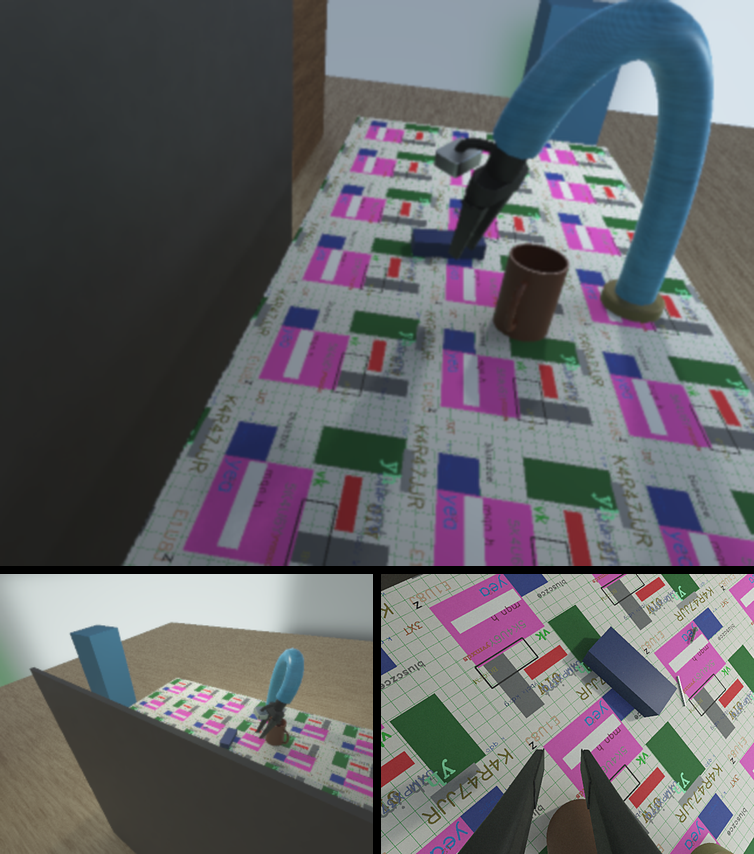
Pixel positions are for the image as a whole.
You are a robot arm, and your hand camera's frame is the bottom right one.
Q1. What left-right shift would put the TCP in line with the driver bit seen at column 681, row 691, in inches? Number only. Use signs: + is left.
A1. -7.0

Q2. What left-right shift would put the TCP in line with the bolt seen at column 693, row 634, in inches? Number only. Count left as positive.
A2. -8.2

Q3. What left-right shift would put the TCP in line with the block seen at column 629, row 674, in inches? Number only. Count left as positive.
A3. -3.3

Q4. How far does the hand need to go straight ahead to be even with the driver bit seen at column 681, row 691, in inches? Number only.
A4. 5.2

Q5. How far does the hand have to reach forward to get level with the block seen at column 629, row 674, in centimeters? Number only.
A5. 9.6

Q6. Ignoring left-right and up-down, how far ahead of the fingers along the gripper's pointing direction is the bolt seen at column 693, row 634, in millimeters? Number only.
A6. 166

